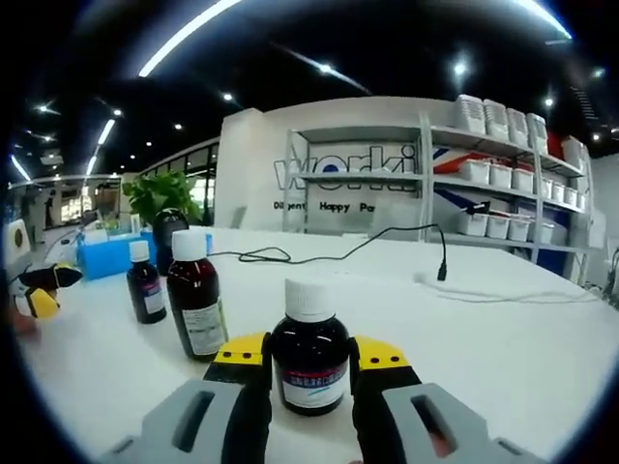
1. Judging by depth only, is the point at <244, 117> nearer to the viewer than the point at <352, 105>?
no
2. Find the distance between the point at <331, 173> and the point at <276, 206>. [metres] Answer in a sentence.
The direct distance between the point at <331, 173> and the point at <276, 206> works out to 1.13 meters.
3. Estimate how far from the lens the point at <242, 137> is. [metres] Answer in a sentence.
In camera coordinates, the point at <242, 137> has a depth of 2.86 meters.
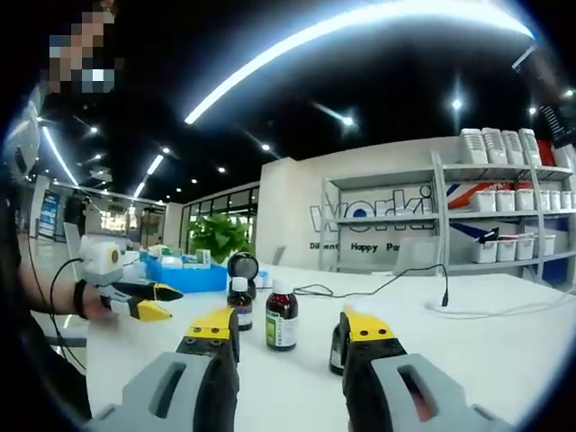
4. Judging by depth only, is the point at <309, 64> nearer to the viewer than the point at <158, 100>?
yes
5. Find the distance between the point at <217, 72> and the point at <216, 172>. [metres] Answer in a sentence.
The direct distance between the point at <217, 72> and the point at <216, 172> works out to 3.23 meters.
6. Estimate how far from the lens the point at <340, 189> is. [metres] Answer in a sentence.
In camera coordinates, the point at <340, 189> has a depth of 2.89 meters.
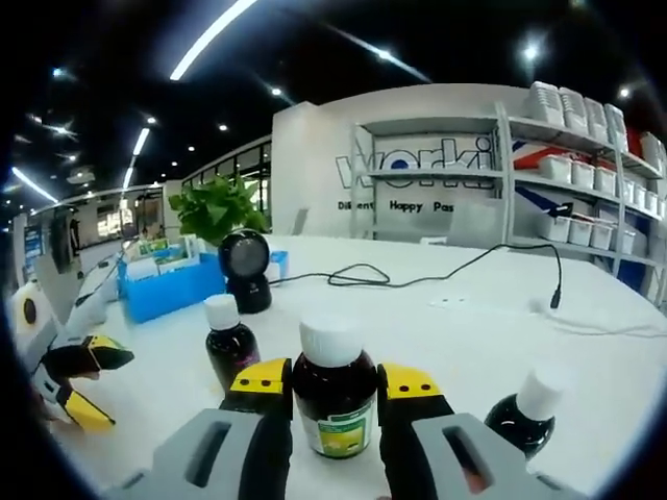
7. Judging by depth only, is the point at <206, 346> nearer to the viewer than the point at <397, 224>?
yes
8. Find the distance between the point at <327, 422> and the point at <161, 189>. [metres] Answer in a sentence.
The direct distance between the point at <327, 422> and the point at <161, 189> works out to 7.51 meters.
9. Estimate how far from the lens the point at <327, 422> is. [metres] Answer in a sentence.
In camera coordinates, the point at <327, 422> has a depth of 0.09 meters.
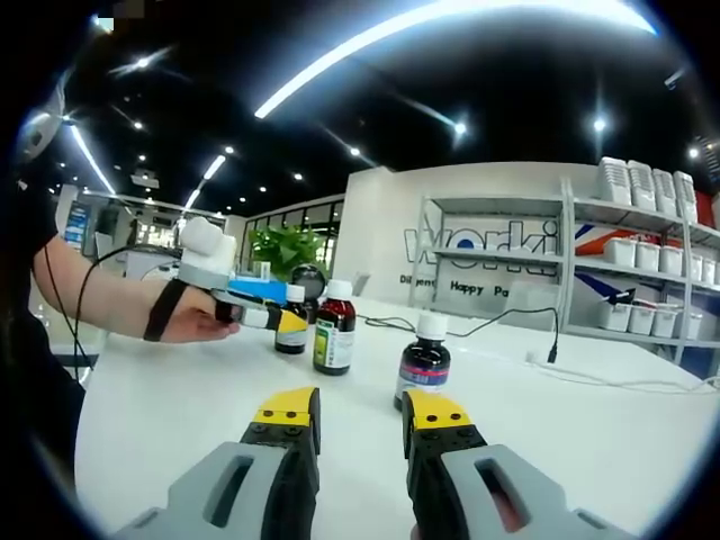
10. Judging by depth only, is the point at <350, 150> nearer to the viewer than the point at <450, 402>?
no
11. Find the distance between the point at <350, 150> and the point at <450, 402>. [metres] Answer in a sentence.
The direct distance between the point at <350, 150> and the point at <450, 402> works out to 3.67 meters.
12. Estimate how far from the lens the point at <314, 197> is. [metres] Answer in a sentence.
In camera coordinates, the point at <314, 197> has a depth of 5.04 meters.
